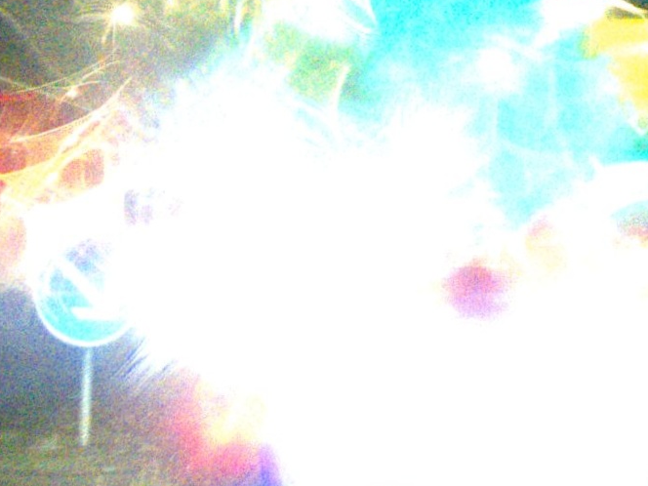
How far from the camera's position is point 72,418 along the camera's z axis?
10.9 m

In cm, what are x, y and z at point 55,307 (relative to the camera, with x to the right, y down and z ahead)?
(-148, 34, 913)

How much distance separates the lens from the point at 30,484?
28.7 ft

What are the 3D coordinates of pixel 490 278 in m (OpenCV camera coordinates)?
(0.64, 0.13, 6.09)

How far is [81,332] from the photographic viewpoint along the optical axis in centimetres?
915

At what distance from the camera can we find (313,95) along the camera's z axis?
681 inches

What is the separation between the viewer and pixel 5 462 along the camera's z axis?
350 inches

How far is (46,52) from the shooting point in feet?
29.9

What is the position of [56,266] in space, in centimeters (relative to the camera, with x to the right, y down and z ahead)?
(-148, 12, 913)

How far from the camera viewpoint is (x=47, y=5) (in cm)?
913

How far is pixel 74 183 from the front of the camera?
74.7 m

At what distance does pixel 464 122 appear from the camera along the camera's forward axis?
6082 millimetres
